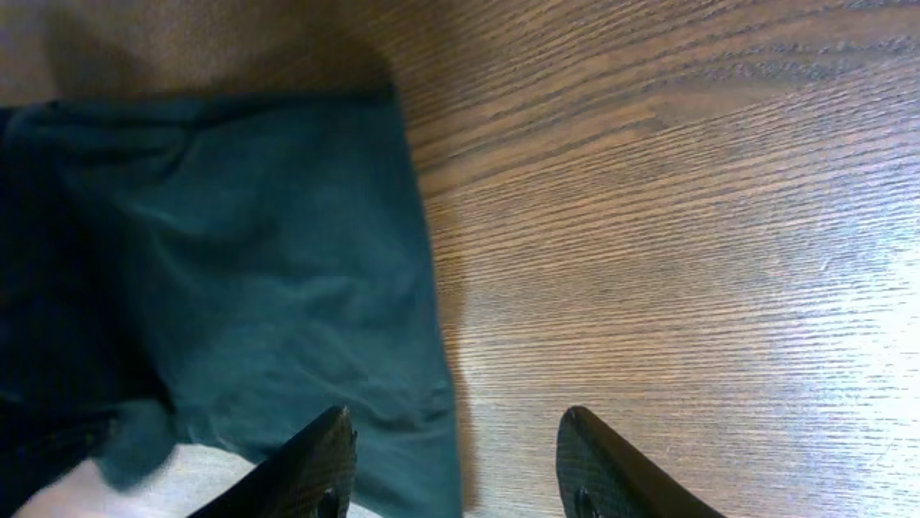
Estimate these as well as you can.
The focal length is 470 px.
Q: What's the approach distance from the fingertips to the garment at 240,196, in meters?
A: 0.142 m.
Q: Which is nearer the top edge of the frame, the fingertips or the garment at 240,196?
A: The garment at 240,196.
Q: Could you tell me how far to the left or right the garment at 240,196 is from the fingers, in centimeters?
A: Left by 10.4 cm.
